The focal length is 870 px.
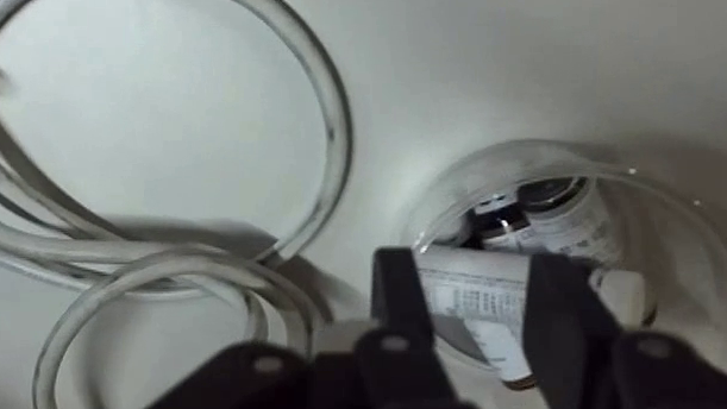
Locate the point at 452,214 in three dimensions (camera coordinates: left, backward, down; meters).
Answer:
(-0.031, -0.307, 0.004)

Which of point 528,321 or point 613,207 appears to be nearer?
point 528,321

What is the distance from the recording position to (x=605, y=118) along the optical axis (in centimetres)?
32.8

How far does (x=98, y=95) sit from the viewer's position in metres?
0.322

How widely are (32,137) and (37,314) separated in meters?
0.074

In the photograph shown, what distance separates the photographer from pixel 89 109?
32.3 cm

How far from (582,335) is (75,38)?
0.239 m

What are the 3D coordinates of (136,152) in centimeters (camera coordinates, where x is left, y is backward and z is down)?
(8.7, -32.9, -2.0)

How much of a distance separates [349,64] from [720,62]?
0.440 feet

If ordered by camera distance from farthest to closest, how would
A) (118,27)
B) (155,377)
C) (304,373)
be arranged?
(155,377), (118,27), (304,373)

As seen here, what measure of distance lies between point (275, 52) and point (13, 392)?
0.182 m

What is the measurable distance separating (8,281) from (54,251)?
0.047 metres

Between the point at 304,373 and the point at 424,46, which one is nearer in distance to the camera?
the point at 304,373

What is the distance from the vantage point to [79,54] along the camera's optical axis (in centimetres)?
31.7

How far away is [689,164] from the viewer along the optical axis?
33.5 cm

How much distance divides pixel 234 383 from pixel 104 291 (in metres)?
0.207

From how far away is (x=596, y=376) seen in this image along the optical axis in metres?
0.135

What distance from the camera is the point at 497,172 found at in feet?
1.034

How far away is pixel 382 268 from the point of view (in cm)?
15.8

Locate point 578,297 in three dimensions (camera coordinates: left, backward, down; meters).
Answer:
(-0.036, -0.148, 0.016)

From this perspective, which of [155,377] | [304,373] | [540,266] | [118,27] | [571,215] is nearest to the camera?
[304,373]

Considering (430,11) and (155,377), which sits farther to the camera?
(155,377)

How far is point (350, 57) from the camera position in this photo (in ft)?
1.045
